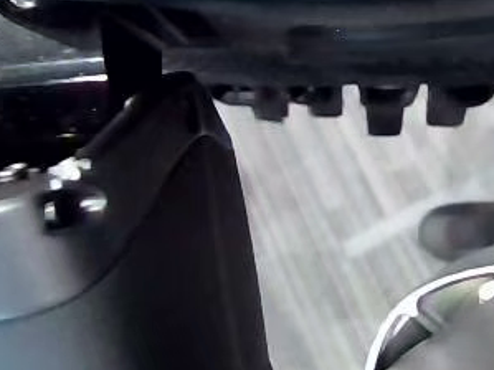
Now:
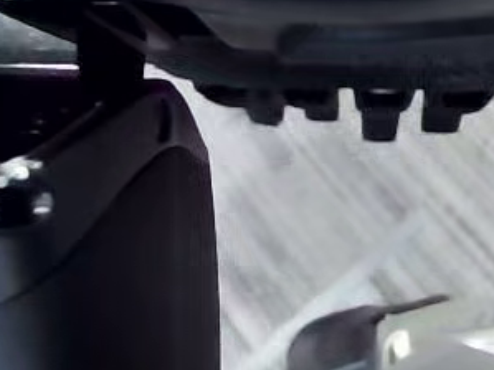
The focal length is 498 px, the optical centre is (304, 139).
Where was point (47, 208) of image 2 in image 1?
moved
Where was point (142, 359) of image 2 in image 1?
on the gripper
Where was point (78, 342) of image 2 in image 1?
on the gripper
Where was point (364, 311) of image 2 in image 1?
out of view
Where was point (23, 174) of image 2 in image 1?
moved
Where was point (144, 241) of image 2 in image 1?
on the gripper
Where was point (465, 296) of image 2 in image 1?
out of view
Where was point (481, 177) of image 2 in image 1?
out of view
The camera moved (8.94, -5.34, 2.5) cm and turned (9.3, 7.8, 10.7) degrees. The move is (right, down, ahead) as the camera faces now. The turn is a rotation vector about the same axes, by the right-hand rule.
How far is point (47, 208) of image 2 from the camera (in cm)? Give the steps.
Match in image 1: it moved, so can't triangulate
Estimated depth ≈ 4.8 cm
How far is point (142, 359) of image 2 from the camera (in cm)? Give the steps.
Match in image 1: it moves with the camera, so can't triangulate
Estimated depth ≈ 6.0 cm
